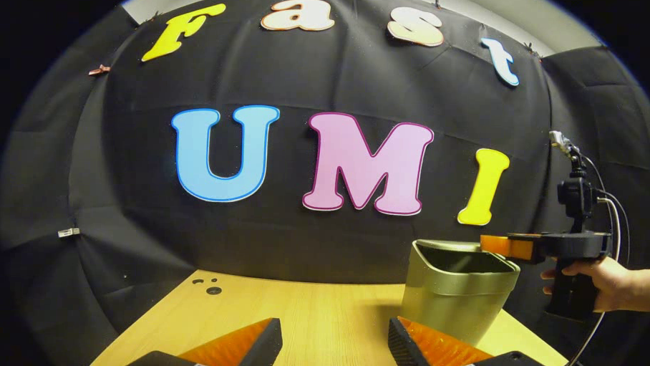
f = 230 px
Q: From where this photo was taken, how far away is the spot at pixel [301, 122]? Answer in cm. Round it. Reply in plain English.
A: As far as I can tell, the spot at pixel [301, 122] is 61 centimetres from the camera.
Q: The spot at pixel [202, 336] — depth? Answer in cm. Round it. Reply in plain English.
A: The spot at pixel [202, 336] appears at a camera distance of 38 centimetres.
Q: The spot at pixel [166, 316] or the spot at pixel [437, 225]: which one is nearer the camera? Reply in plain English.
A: Of the spot at pixel [166, 316] and the spot at pixel [437, 225], the one in front from the camera's view is the spot at pixel [166, 316].
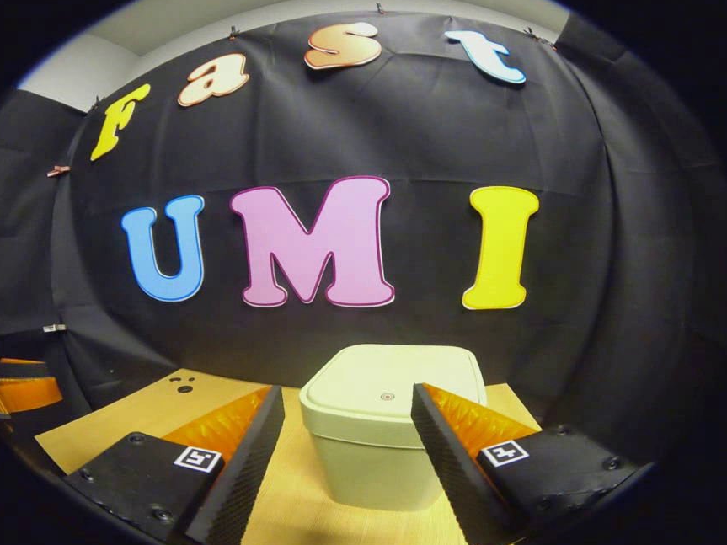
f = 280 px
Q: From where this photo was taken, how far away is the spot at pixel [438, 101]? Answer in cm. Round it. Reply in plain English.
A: As far as I can tell, the spot at pixel [438, 101] is 47 centimetres from the camera.
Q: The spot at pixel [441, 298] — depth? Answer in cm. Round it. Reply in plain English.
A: The spot at pixel [441, 298] appears at a camera distance of 57 centimetres.
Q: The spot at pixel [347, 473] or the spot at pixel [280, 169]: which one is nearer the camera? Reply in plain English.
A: Of the spot at pixel [347, 473] and the spot at pixel [280, 169], the one in front from the camera's view is the spot at pixel [347, 473].
